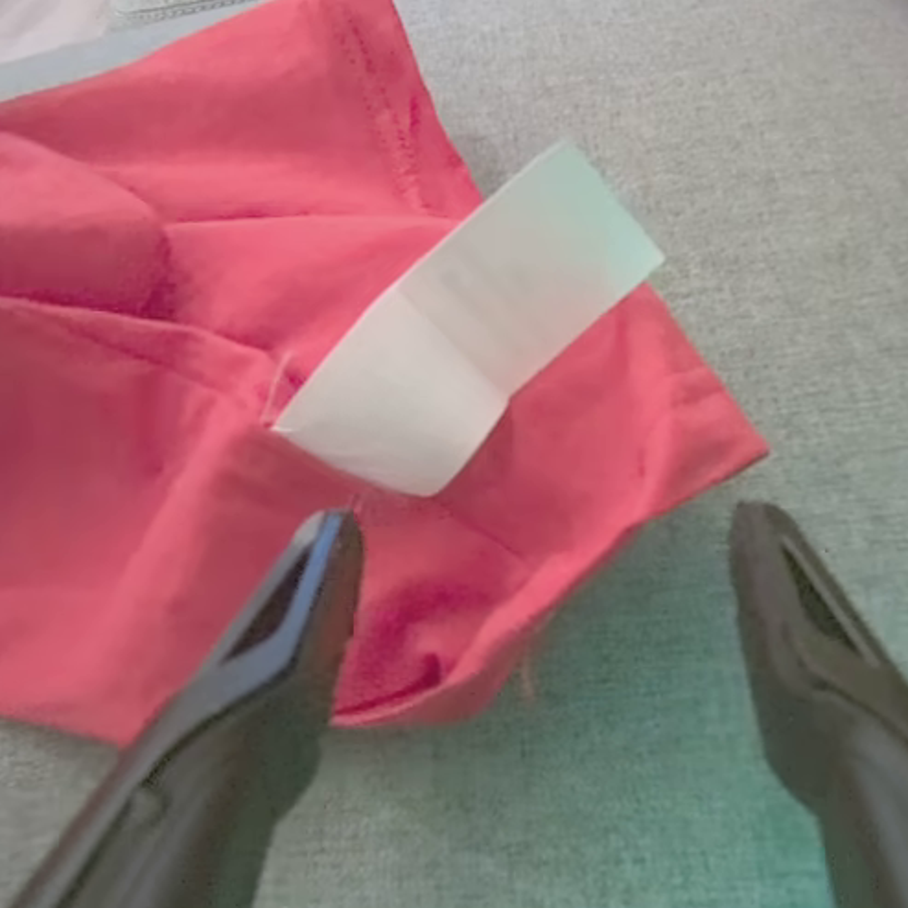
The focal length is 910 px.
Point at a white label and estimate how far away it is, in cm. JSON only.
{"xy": [457, 337], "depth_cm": 13.5}
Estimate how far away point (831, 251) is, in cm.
18.7
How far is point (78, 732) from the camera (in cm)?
14.4
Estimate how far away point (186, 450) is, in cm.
15.4
